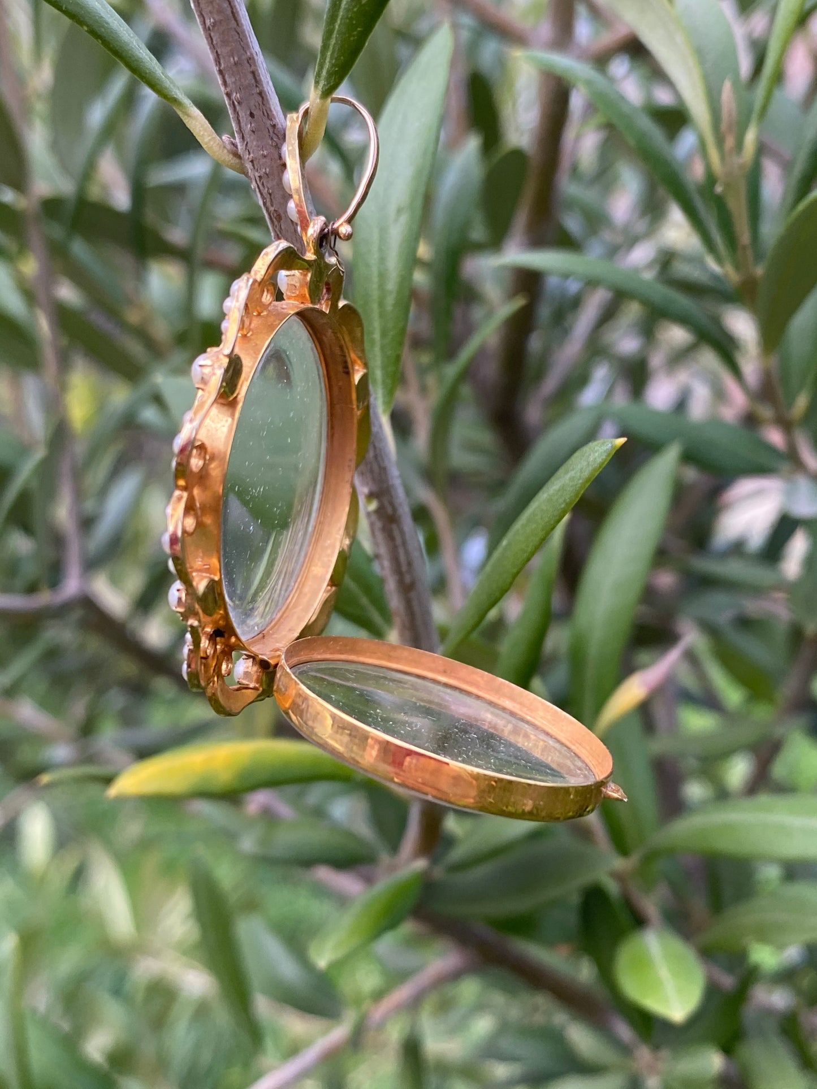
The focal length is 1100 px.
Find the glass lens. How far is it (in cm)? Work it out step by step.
Pixel: (273, 479)
Opposite edges: (247, 638), (297, 320)
Size in the image = sqrt((297 - 247)^2 + (638 - 320)^2) = 322 px
Physical size: about 2.5 cm
Depth = focal length * physical size / size in the image = 1100 * 2.5 / 322 = 8.5 cm
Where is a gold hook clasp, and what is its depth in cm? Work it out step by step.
Pixel: (303, 190)
Opposite edges: (311, 250), (336, 95)
Size in the image = sqrt((336 - 311)^2 + (250 - 95)^2) = 157 px
Physical size: about 1.1 cm
Depth = focal length * physical size / size in the image = 1100 * 1.1 / 157 = 7.7 cm
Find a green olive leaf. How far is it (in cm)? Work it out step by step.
Pixel: (399, 209)
Opposite edges: (383, 408), (441, 26)
Size in the image = sqrt((441 - 383)^2 + (408 - 26)^2) = 386 px
Physical size: about 3.3 cm
Depth = focal length * physical size / size in the image = 1100 * 3.3 / 386 = 9.4 cm
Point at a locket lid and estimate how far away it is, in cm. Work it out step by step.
Pixel: (444, 728)
Opposite edges: (277, 669), (620, 793)
Size in the image = sqrt((620 - 277)^2 + (793 - 669)^2) = 365 px
Physical size: about 2.7 cm
Depth = focal length * physical size / size in the image = 1100 * 2.7 / 365 = 8.1 cm
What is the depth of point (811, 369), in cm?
12.0
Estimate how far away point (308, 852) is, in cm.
12.3
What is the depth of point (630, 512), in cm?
11.3
